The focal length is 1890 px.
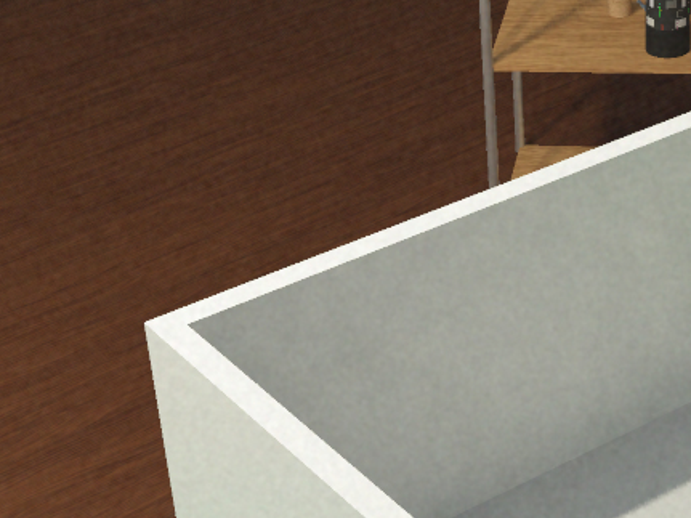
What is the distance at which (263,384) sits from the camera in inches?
33.37

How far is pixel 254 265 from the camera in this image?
8.713 feet

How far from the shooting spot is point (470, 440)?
3.066ft

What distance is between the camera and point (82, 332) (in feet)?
8.32

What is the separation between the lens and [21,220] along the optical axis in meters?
2.83

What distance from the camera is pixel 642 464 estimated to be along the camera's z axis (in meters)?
0.97

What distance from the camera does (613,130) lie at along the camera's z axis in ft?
9.61

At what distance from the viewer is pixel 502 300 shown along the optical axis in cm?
90.9

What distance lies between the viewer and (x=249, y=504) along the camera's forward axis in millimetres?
781

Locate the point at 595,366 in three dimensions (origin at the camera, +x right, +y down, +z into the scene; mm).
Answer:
(129, 55, 964)
